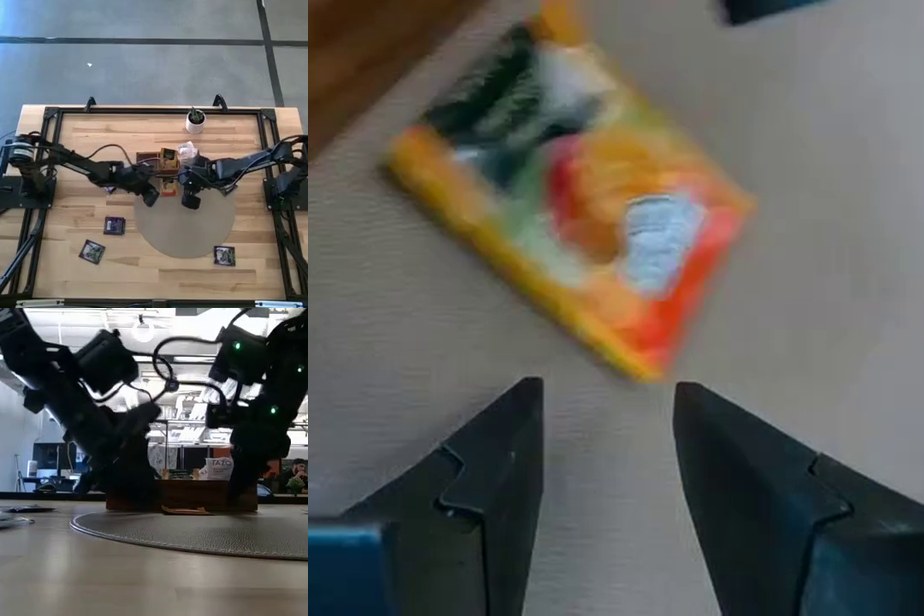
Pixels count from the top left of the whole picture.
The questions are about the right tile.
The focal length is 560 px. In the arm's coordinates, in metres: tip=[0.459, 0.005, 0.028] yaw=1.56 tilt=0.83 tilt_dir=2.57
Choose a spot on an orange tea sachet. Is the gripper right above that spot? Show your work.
Orange tea sachet: at (575, 190)
Going straight down, the gripper lands at: (577, 420)
Error right in the picture ≈ -0.007 m
Error up in the picture ≈ 0.051 m
Picture right, in the arm's axes = (cos(yaw), sin(yaw)) = (cos(1.56), sin(1.56)) = (0.011, 1.000)
Picture up, in the arm's axes = (-sin(yaw), cos(yaw)) = (-1.000, 0.011)
Move = error right × picture right + error up × picture up = -0.007 × (0.011, 1.000) + 0.051 × (-1.000, 0.011) = (-0.051, -0.006) m
Target = tip + move = (0.459, 0.005) + (-0.051, -0.006) = (0.408, -0.001) m
Length of the move = √((-0.051)² + (-0.006)²) = 0.051 m
Lined up (within 0.02 m)? 0.051 ≥ 0.02, so no
